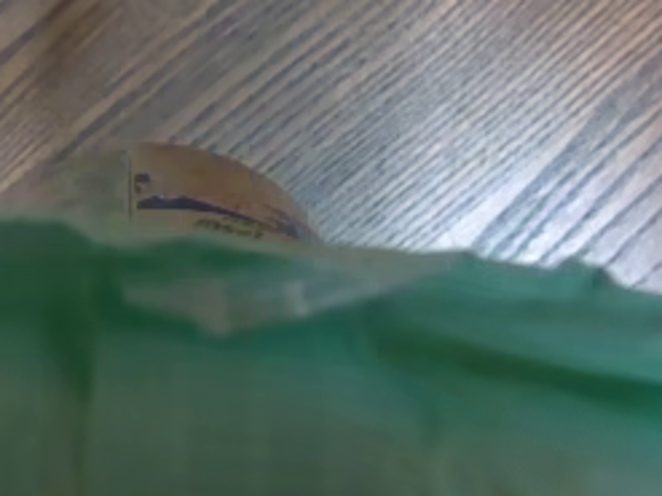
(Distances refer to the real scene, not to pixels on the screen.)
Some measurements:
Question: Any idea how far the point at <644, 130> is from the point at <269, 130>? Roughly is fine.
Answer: Looks like 10cm.

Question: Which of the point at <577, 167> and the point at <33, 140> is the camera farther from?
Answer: My answer is the point at <577, 167>.

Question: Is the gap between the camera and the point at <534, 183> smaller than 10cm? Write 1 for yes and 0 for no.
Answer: 0

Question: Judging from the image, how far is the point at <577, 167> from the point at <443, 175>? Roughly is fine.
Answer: roughly 4cm

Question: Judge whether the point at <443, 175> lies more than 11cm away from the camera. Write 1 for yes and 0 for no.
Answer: 1

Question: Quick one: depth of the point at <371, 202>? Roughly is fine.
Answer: Maybe 24cm.

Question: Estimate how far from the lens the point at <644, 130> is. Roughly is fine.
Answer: Depth: 25cm.

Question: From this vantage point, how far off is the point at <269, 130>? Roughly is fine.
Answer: 23cm from the camera.

